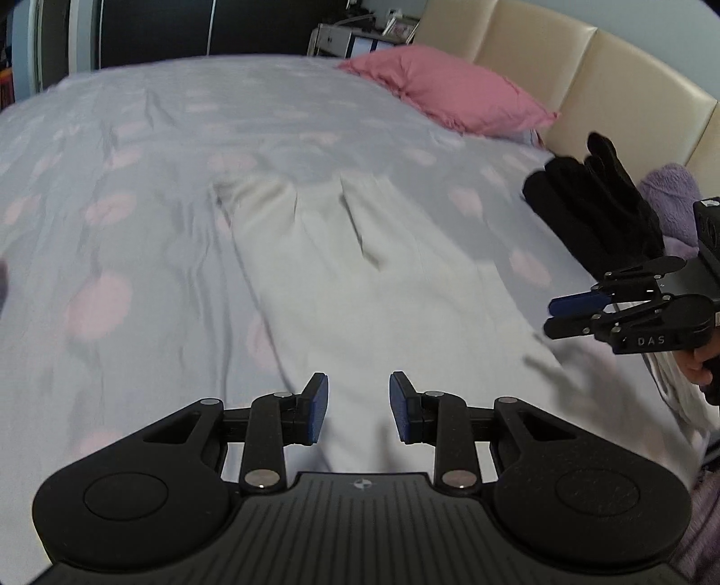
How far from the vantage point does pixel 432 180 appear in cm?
51.9

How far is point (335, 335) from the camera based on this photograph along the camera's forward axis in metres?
0.274

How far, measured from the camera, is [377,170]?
0.497 meters

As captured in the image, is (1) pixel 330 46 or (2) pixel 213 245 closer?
(2) pixel 213 245

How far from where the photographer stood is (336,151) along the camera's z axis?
51.4 cm

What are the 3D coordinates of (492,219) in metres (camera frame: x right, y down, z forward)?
(0.204, -0.125, 0.484)

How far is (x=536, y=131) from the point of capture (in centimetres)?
94.2

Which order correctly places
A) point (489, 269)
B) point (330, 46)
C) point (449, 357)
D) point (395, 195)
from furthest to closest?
point (330, 46), point (395, 195), point (489, 269), point (449, 357)

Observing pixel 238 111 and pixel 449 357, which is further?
pixel 238 111

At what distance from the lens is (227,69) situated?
0.840 meters

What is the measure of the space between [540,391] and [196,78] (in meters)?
1.072

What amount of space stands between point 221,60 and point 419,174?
3.359ft

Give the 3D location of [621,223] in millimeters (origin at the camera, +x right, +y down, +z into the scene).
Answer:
(410, -120, 401)

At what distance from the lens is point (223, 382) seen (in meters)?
0.220

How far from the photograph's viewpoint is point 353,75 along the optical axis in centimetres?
102.5

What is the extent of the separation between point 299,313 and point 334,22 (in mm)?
2102

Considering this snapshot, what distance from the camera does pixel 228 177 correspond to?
396mm

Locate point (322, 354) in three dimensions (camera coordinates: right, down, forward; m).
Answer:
(-0.030, 0.042, 0.258)

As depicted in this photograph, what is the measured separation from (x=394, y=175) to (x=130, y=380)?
44.9cm

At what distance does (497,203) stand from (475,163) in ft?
0.533

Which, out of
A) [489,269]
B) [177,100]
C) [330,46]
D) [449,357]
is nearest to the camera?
[449,357]

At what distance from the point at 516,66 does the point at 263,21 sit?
64.61 inches

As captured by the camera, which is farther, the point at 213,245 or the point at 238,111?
the point at 238,111
